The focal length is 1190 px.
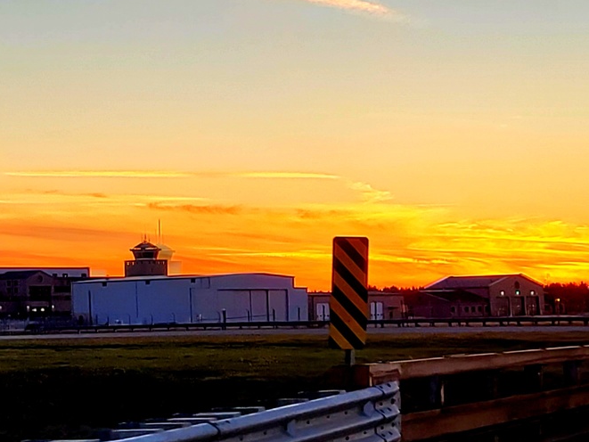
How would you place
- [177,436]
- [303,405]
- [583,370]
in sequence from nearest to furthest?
[177,436] < [303,405] < [583,370]

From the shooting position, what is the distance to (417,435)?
407 inches

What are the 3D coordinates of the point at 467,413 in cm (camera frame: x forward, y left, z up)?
(1110, -162, -180)

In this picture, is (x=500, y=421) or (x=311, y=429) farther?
(x=500, y=421)

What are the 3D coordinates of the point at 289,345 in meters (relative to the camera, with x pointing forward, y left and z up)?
(53.40, 0.24, -5.57)

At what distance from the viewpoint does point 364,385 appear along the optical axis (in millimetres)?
9658

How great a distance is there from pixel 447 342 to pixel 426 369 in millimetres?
41405

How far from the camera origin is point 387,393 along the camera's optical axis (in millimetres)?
9738

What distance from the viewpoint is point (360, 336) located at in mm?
10876

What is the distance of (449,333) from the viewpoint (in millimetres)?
65954

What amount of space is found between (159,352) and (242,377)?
65.1 ft

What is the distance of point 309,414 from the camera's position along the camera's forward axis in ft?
28.0

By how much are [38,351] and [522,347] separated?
21.1 m

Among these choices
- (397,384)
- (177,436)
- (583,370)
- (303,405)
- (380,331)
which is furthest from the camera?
(380,331)

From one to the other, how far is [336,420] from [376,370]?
2.92ft

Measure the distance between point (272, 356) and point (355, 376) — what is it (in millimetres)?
29886

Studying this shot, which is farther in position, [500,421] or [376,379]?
[500,421]

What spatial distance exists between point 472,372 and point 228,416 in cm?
389

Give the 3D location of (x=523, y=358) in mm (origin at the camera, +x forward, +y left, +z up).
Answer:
(11904, -2301, -1384)

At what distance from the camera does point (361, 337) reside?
35.7ft

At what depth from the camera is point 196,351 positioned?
157ft

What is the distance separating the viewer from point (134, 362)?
126 ft

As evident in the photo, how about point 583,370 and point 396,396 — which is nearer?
point 396,396
